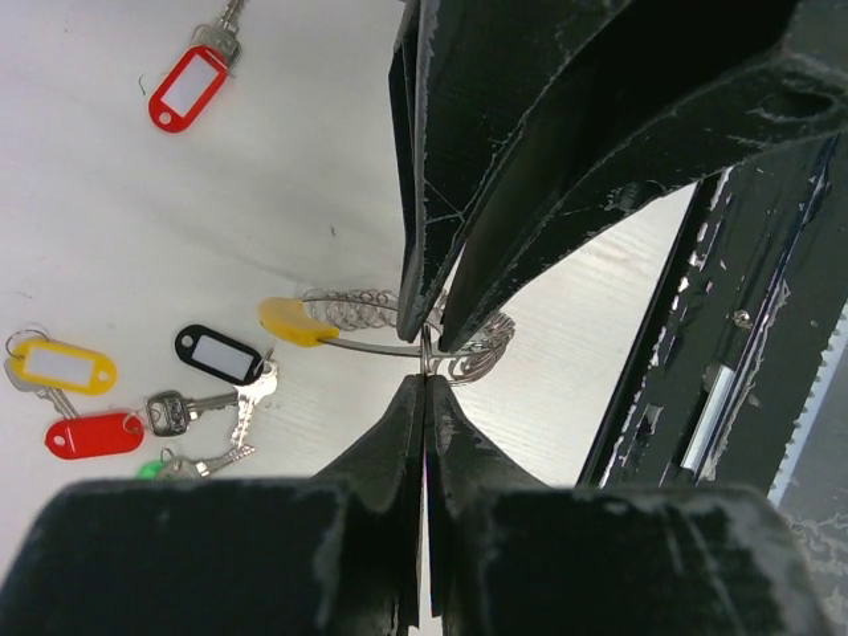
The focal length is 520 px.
Right or left? Which way must the yellow-tagged key at (48,363) be moved for it to appear horizontally centred in the photo? Return JSON.
Answer: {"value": "right"}
How should the yellow-tagged key at (48,363) be displaced, using the camera's left/right, up/down and forward/back directions, so that it sits where the red-tagged key at (110,433) is? Give it in m. Use signs: + is right and down and forward. Return JSON.
Answer: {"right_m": 0.03, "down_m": 0.04, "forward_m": 0.01}
